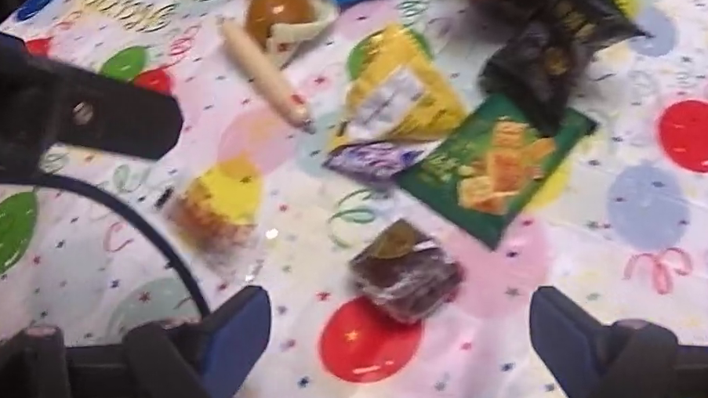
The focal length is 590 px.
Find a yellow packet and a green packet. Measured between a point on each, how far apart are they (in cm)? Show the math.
Yellow packet: pixel (401, 98), depth ≈ 25.7 cm
Green packet: pixel (488, 168), depth ≈ 24.9 cm
Offset in the image plane ≈ 4.9 cm
Depth offset = 25.7 − 24.9 = 0.8 cm
Total distance = √(offset in the image plane² + depth offset²) = √(4.9² + 0.8²) = 5.0 cm
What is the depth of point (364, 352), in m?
0.212
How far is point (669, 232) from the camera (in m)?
0.234
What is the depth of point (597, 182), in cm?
25.4
